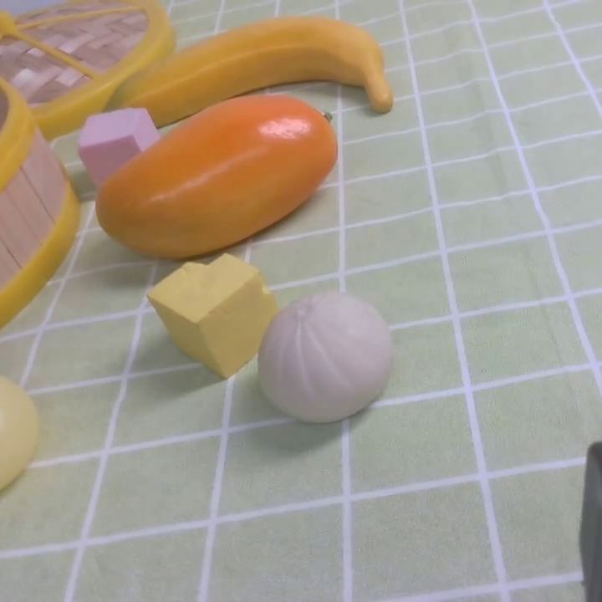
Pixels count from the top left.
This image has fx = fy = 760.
grip width for the off-white bun seen at (327, 341): 0.05 m
